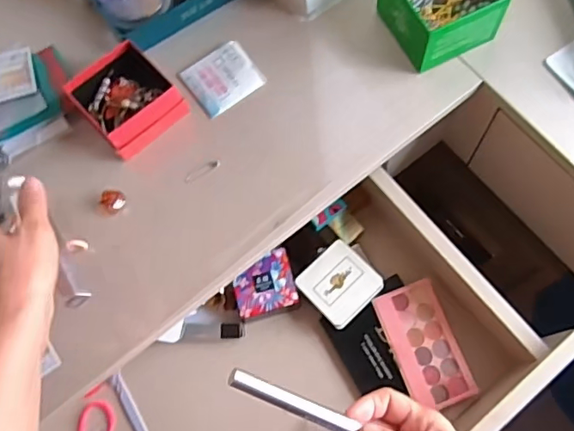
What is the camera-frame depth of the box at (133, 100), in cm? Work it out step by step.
Edge pixels: (96, 60), (157, 138)
Real size across the view: about 10.4 cm
Size in pixels = sqrt((157 - 96)^2 + (138 - 60)^2) = 99 px
Focal length: about 530 px
Depth = focal length * real size / size in pixels = 530 * 10.4 / 99 = 55.7 cm
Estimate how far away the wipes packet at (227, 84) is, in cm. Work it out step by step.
Edge pixels: (195, 98), (251, 59)
Real size across the view: about 7.7 cm
Size in pixels = sqrt((251 - 195)^2 + (98 - 59)^2) = 68 px
Depth = focal length * real size / size in pixels = 530 * 7.7 / 68 = 60.0 cm
